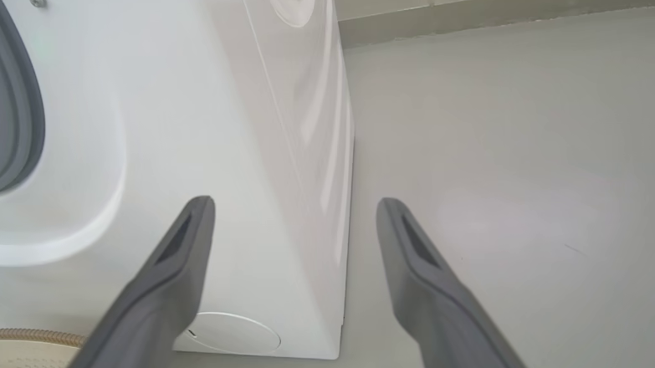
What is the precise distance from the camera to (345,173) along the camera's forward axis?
1.908 feet

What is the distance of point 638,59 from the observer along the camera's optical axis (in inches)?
28.92

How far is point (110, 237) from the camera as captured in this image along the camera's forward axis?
1.034 feet

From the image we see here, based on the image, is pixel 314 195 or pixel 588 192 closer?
pixel 314 195

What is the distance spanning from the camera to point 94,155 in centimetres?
27.3

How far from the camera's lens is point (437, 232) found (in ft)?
1.85

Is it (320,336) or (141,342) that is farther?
(320,336)

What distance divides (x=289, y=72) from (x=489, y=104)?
0.53 metres

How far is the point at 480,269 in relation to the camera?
0.52 metres

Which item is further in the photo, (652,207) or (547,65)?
(547,65)

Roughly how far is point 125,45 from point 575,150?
2.054ft

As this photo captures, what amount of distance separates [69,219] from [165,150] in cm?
16.4

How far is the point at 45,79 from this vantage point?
0.750ft

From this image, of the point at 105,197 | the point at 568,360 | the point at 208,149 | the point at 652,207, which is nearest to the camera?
the point at 208,149

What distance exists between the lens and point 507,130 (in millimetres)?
672

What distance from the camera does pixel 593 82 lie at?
0.71 m

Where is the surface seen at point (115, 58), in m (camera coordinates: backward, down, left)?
(-0.193, -0.063, 0.108)

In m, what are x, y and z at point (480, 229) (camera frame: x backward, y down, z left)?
(-0.556, 0.058, -0.194)

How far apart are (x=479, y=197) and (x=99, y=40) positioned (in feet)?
1.72

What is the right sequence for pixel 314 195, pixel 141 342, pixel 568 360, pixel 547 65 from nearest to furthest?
pixel 141 342
pixel 314 195
pixel 568 360
pixel 547 65

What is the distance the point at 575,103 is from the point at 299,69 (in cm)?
55.8

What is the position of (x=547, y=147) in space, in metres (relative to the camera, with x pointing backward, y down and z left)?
(-0.634, -0.054, -0.321)

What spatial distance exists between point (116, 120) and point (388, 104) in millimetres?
608
